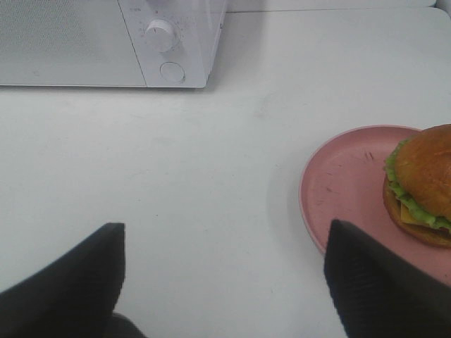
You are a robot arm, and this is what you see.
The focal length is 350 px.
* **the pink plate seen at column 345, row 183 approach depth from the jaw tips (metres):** 0.264
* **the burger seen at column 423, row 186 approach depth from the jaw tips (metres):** 0.170
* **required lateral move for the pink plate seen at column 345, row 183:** right
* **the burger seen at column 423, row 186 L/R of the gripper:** right
